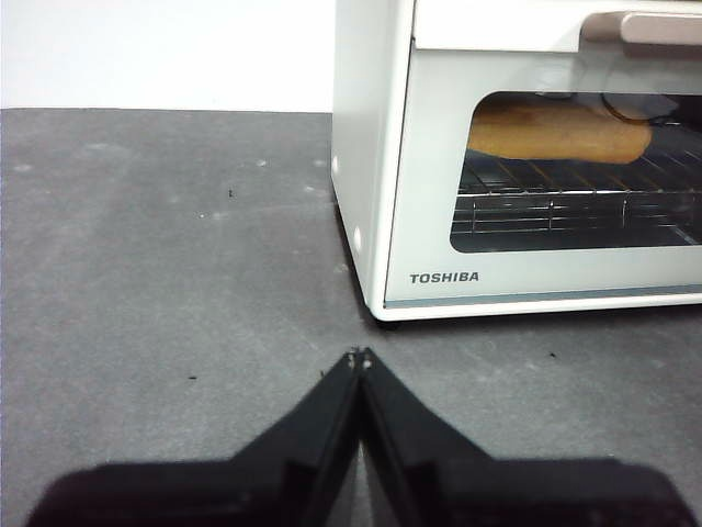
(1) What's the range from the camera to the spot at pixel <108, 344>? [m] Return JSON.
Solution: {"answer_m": 0.292}
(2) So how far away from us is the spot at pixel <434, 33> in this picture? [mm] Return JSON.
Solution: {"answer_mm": 210}
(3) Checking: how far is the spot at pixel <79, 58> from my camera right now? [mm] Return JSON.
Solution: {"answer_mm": 634}
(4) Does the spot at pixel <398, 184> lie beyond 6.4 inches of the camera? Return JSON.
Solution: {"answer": true}
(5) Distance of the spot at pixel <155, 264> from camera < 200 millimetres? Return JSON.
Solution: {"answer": false}
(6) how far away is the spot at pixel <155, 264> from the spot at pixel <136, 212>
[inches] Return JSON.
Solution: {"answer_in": 3.5}
